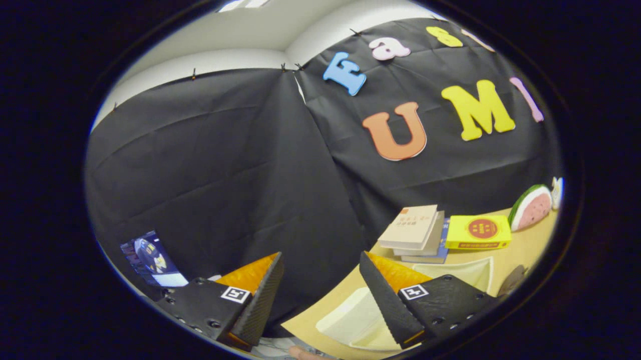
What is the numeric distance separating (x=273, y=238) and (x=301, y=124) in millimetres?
819

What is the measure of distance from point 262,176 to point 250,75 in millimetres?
852

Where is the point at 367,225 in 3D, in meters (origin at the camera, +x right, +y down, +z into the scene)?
(0.291, 0.339, 1.044)

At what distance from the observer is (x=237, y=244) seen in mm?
709

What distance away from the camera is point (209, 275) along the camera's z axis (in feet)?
1.86

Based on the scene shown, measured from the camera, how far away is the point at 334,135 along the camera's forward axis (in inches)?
39.37

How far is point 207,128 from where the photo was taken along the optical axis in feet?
2.12

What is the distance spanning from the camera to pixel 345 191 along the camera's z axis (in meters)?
1.06

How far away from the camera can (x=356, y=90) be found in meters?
0.84

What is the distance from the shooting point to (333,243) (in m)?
0.96

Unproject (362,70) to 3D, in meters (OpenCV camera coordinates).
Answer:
(0.236, -0.810, 0.746)

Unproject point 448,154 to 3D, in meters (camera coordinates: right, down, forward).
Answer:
(0.616, -0.160, 0.619)

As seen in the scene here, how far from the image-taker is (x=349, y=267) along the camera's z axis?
0.98 m

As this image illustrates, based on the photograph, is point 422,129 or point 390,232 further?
point 422,129

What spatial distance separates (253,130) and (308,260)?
936 millimetres

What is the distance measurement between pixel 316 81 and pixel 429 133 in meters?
0.90

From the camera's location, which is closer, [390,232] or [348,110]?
[390,232]

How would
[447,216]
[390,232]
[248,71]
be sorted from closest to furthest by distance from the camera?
[390,232] < [447,216] < [248,71]

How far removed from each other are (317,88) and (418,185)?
1.02 metres

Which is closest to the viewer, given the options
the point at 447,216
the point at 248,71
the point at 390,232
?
the point at 390,232

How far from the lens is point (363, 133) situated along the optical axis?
3.047ft

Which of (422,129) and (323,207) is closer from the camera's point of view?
(422,129)

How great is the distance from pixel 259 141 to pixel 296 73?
809 mm
